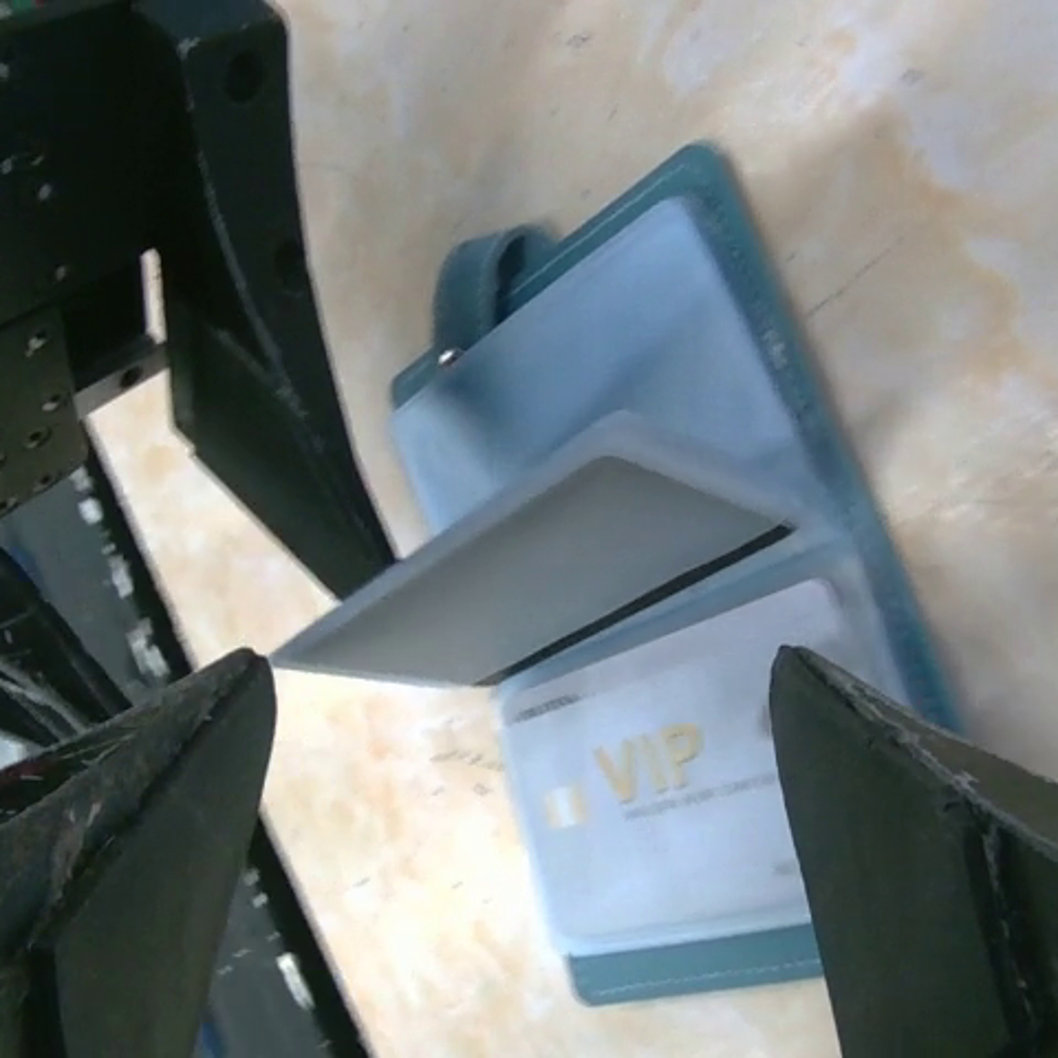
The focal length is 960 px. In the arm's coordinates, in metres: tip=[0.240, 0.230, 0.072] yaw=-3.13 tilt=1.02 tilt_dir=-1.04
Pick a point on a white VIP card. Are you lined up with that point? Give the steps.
White VIP card: pixel (633, 737)
Where the gripper would land if lowered vertically: (681, 633)
Offset right in the picture ~ -0.010 m
Offset up in the picture ~ -0.023 m
Picture right, in the arm's axes = (cos(yaw), sin(yaw)) = (cos(-3.13), sin(-3.13)) = (-1.000, -0.012)
Picture up, in the arm's axes = (-sin(yaw), cos(yaw)) = (0.012, -1.000)
Move = offset right * picture right + offset up * picture up = -0.010 * (-1.000, -0.012) + (-0.023) * (0.012, -1.000) = (0.010, 0.023) m
Goal = tip + move = (0.240, 0.230) + (0.010, 0.023) = (0.250, 0.253) m
Distance to move = sqrt(0.010**2 + 0.023**2) = 0.025 m
Lined up (within 0.02 m)? 0.025 >= 0.02, so no
